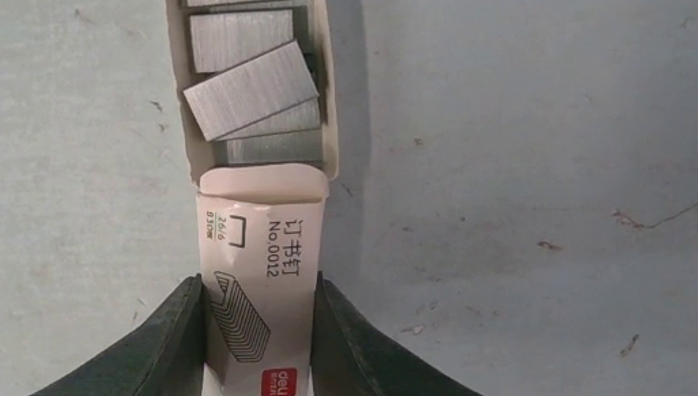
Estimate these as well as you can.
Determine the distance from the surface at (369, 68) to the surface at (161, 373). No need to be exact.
Approximately 3 inches.
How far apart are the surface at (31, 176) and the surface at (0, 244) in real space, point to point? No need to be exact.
Approximately 1 inch.
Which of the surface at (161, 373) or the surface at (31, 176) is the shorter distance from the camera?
The surface at (161, 373).
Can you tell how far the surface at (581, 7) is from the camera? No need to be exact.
Approximately 5 inches.
